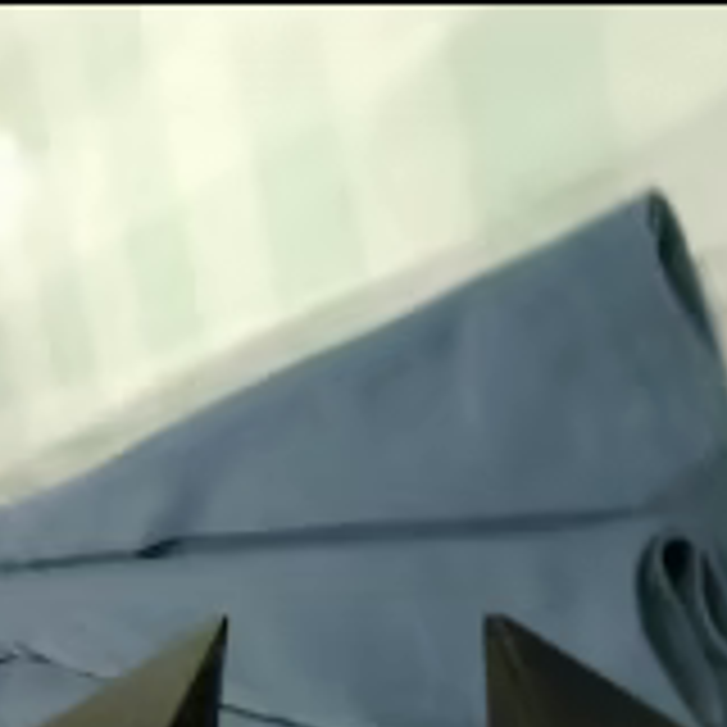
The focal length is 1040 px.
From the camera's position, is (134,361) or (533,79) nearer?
(533,79)

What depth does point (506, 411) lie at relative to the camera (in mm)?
228

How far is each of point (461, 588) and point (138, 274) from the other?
16.1cm

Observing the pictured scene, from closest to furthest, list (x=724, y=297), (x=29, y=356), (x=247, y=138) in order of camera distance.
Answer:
(x=724, y=297) < (x=247, y=138) < (x=29, y=356)

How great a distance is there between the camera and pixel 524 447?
0.23 metres

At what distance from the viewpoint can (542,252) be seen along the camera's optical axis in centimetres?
21.8

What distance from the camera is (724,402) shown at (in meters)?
0.19

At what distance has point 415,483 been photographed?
25.1cm

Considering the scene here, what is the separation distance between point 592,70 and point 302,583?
0.15m

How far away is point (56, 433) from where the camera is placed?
0.42 metres

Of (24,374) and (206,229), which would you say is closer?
(206,229)

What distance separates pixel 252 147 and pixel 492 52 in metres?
0.09

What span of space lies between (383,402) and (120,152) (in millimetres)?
140

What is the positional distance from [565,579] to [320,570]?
0.257 ft

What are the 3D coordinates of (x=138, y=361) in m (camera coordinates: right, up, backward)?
(-0.076, 0.001, -0.353)

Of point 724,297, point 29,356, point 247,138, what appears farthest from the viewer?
point 29,356

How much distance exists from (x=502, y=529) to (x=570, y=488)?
2.2cm

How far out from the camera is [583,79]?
0.20m

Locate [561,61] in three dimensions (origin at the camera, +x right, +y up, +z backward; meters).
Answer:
(0.038, 0.058, -0.208)

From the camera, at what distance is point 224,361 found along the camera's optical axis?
1.026 feet

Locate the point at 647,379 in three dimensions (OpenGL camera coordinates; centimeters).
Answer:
(5.5, -0.3, -20.4)

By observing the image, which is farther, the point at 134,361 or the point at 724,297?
the point at 134,361

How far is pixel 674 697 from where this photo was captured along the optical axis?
0.667 ft
